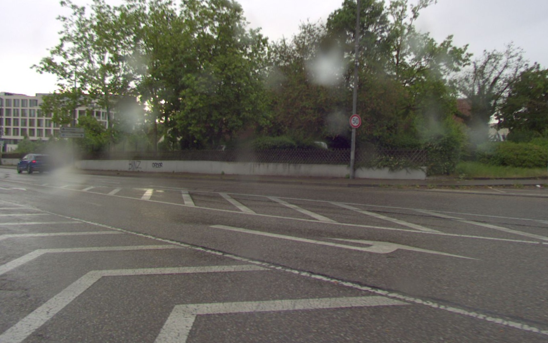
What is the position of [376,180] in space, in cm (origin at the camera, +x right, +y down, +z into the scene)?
(446, 37, 1738)

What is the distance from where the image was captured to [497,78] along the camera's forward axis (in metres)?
22.6

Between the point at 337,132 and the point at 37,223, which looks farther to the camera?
the point at 337,132

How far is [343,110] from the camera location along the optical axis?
19300mm

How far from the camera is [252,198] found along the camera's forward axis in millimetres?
12837

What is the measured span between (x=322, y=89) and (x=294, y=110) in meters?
1.69

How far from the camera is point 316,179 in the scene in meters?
19.5

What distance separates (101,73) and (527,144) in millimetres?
28862

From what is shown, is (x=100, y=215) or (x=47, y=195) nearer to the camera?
(x=100, y=215)

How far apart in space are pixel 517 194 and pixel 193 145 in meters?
22.1

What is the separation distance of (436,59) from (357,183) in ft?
39.3

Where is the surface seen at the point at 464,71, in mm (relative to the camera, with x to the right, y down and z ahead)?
(10641, -5405, 21696)

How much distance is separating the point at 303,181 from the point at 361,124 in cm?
374

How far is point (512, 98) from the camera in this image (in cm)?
2123

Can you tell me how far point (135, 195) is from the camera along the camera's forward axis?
1492cm

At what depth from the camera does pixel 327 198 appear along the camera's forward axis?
1255 cm

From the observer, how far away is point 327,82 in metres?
20.4

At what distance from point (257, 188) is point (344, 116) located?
5.39m

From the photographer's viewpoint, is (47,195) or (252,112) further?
(252,112)

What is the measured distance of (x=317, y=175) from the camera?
19.8m

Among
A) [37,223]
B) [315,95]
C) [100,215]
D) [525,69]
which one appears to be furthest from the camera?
[525,69]

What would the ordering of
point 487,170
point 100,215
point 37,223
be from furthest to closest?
point 487,170, point 100,215, point 37,223

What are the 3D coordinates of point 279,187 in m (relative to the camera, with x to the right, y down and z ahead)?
(0.23, 0.64, 16.81)
